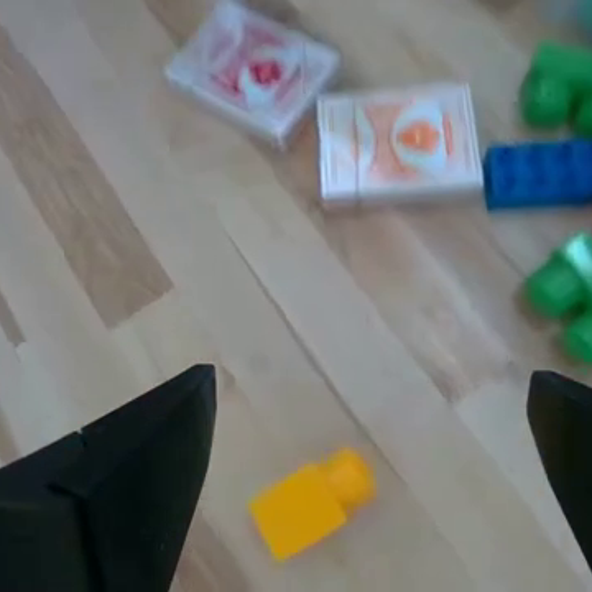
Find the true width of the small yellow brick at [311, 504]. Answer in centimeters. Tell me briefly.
The estimated width of the small yellow brick at [311, 504] is 3.2 centimeters.
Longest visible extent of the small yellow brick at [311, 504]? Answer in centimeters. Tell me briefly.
Lengthwise, the small yellow brick at [311, 504] comes in at around 6.0 centimeters.
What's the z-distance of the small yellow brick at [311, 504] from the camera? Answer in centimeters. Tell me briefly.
The distance from the camera to the small yellow brick at [311, 504] is 24.8 centimeters.
